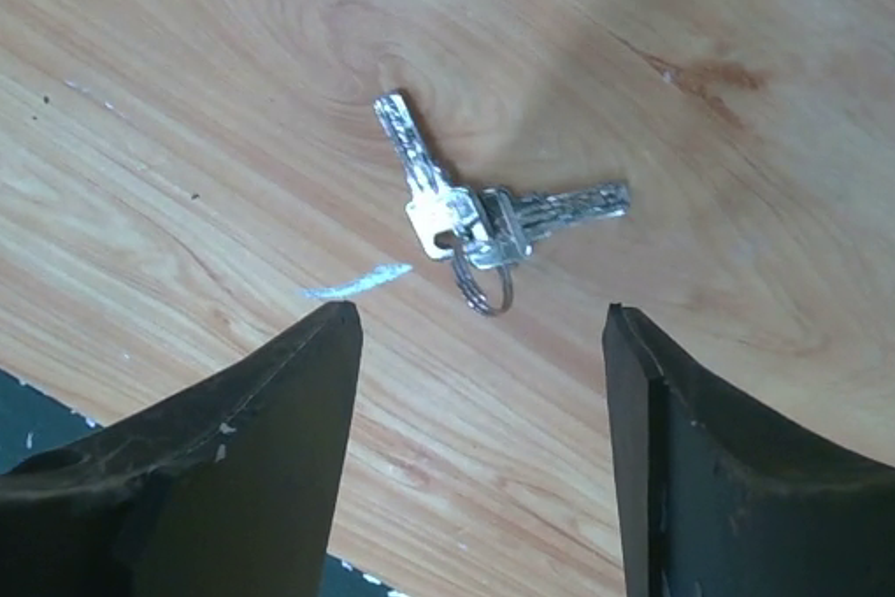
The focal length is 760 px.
left or right of the jaws: the small key @ [527, 218] -> right
Along the approach axis only, how far from the fingertips to the small key @ [527, 218]? Roughly is fine. -> 3cm
